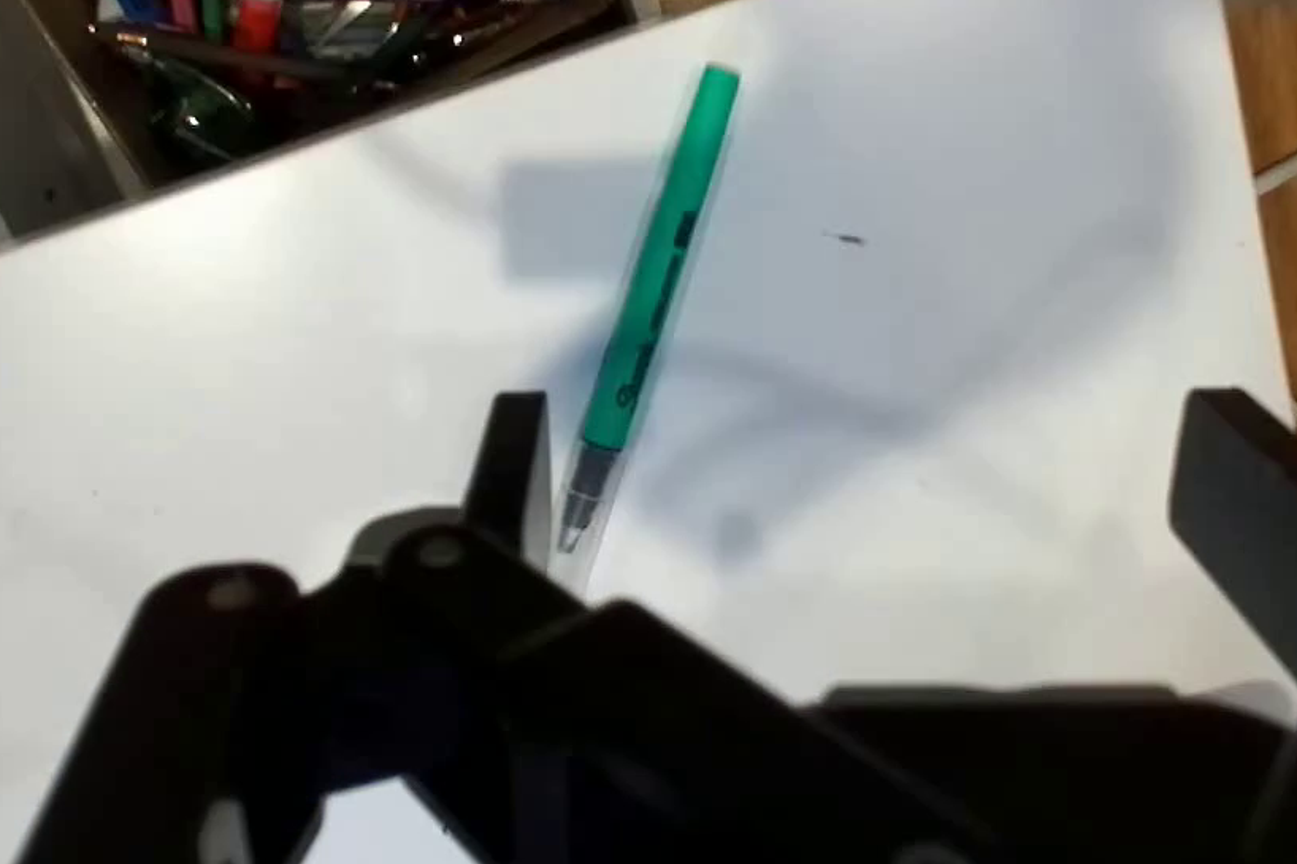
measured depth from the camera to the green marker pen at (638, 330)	28 centimetres
